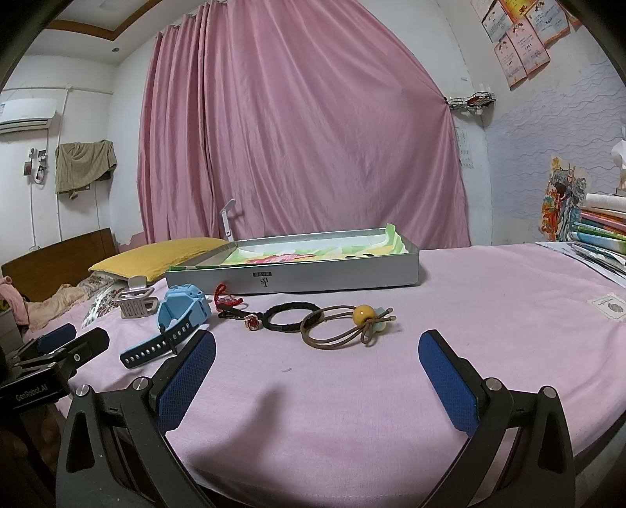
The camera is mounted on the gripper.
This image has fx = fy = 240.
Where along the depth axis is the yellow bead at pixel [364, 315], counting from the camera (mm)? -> I'd say 173 mm.
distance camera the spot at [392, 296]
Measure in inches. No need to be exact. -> I'd estimate 10 in.
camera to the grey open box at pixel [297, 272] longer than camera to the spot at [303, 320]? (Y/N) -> Y.
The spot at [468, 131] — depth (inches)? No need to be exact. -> Around 44 in.
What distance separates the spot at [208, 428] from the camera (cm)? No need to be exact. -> Roughly 10 cm.
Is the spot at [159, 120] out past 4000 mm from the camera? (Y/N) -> N.
